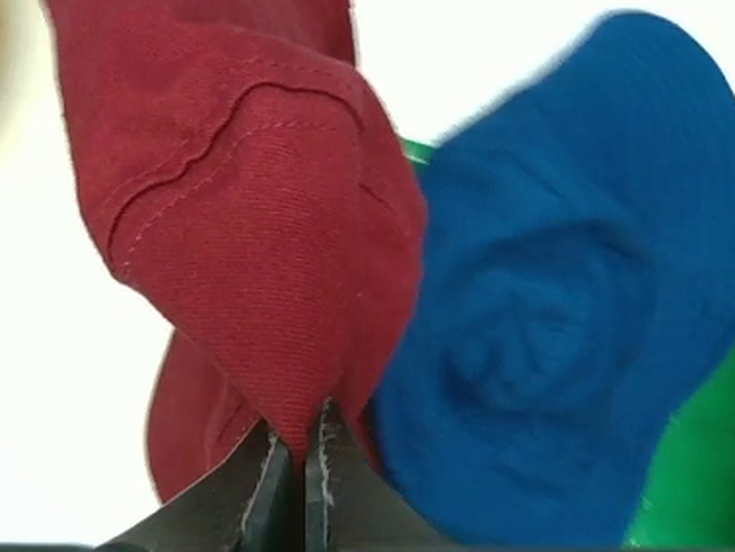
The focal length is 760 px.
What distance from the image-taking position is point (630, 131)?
324 millimetres

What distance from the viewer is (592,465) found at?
14.46 inches

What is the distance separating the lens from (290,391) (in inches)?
4.75

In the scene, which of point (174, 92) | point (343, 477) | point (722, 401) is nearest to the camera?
point (343, 477)

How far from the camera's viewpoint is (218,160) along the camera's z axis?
0.438 ft

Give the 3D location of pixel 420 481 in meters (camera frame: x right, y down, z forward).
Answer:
(0.026, 0.100, 0.367)

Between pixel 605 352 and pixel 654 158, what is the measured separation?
87 millimetres

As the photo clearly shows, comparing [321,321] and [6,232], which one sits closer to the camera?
[321,321]

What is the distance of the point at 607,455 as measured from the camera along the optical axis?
36.7 cm

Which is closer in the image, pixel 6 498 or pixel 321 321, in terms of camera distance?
pixel 321 321

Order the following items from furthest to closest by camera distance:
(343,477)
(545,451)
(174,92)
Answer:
(545,451)
(174,92)
(343,477)

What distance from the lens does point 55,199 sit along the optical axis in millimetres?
436

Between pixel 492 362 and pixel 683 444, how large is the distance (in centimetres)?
14.9

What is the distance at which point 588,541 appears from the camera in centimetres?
37.5

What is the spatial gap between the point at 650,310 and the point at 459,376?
0.293 ft

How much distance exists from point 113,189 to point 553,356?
0.25 m

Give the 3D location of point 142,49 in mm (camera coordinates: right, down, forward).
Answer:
(-44, -44, 150)

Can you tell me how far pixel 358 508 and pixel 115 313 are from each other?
1.228 feet

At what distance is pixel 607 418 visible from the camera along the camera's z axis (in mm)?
362

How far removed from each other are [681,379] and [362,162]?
0.27m

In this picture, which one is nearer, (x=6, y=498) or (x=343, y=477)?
(x=343, y=477)

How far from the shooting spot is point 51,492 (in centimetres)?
43.3

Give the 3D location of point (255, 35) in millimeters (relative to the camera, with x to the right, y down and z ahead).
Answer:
(-22, -46, 149)
